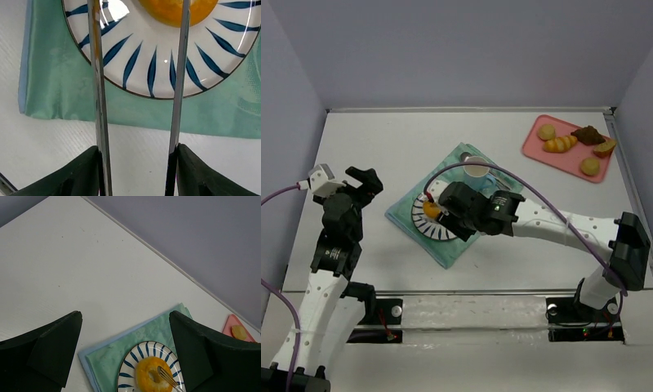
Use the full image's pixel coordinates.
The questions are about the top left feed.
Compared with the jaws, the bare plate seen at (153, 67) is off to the right.
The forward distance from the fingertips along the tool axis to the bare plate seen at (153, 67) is 13.0 cm.
